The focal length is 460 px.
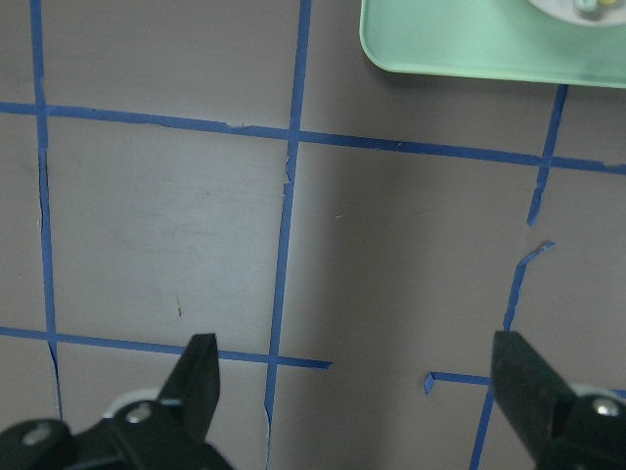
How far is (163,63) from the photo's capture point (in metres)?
0.415

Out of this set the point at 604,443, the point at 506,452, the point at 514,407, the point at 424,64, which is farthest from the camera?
the point at 506,452

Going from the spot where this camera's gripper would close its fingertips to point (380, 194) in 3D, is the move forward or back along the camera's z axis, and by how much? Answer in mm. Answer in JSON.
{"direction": "forward", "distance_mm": 283}

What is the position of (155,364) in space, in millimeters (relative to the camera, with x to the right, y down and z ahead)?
(-180, 142, 496)

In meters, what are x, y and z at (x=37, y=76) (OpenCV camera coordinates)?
(-0.261, -0.144, 0.420)

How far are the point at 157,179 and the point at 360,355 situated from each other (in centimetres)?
27.4

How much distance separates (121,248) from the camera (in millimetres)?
461

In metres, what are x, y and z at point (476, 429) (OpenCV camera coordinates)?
(0.173, 0.218, 0.509)

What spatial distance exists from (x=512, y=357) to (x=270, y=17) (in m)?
0.369

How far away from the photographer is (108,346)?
1.614 ft

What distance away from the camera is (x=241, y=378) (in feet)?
1.636

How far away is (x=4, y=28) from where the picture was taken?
410mm

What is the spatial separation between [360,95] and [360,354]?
26.5 cm

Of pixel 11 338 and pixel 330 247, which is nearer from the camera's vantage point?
pixel 330 247

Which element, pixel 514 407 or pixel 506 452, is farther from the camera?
pixel 506 452

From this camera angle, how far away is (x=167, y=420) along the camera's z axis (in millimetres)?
98

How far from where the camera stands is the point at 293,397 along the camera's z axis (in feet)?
1.653

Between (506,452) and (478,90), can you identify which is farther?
(506,452)

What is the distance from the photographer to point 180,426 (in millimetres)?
99

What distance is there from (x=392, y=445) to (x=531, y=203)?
305 millimetres

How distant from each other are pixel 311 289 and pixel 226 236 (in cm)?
10.1

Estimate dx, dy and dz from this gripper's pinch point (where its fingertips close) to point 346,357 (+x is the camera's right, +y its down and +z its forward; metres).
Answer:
(0.016, 0.094, 0.330)

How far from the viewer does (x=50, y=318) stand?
0.484m

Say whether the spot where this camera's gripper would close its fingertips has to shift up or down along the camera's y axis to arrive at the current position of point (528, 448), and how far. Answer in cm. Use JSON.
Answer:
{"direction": "down", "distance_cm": 1.7}

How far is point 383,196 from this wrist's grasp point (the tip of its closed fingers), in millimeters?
297

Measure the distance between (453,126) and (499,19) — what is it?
97 mm

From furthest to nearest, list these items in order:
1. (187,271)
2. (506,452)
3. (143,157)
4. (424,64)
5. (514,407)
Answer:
(506,452) → (187,271) → (143,157) → (424,64) → (514,407)
